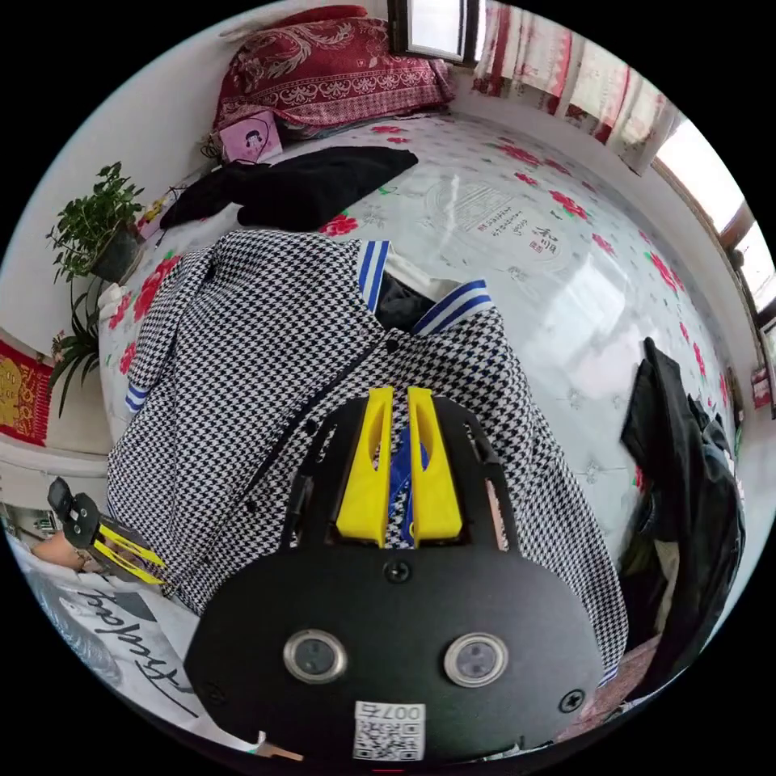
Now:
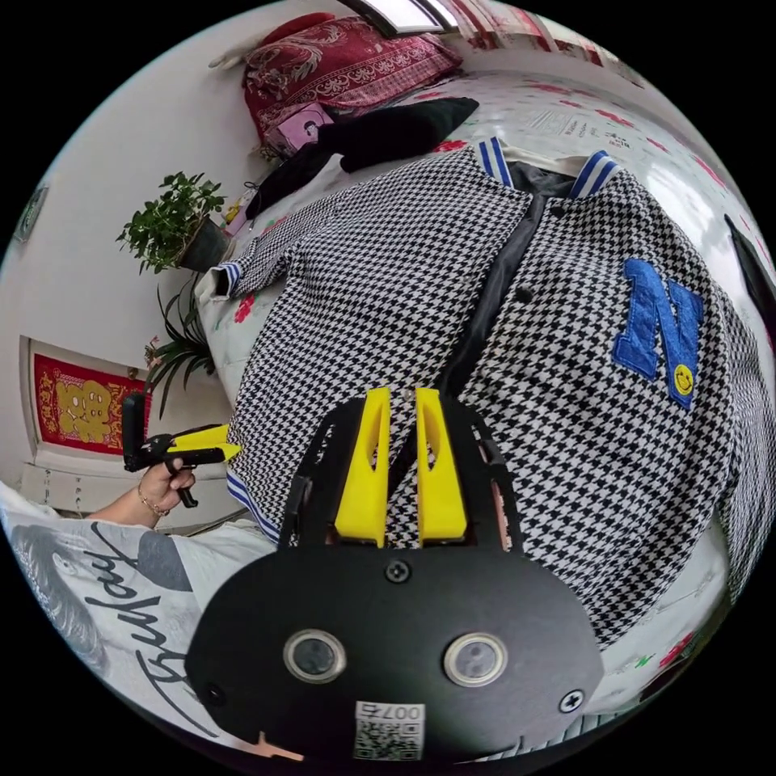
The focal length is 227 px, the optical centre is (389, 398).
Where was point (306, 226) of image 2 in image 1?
[186, 291]
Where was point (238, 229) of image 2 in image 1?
[150, 234]
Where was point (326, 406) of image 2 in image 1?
[175, 481]
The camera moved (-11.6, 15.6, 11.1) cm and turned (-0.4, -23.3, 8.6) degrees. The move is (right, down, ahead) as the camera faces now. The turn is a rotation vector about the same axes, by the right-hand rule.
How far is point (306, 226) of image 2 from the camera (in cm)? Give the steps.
Match in image 1: (186, 291)
Lens distortion: too large to triangulate
Depth ~ 33.3 cm
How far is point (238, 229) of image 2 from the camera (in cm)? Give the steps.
Match in image 1: (150, 234)
Lens distortion: too large to triangulate
Depth ~ 58.3 cm
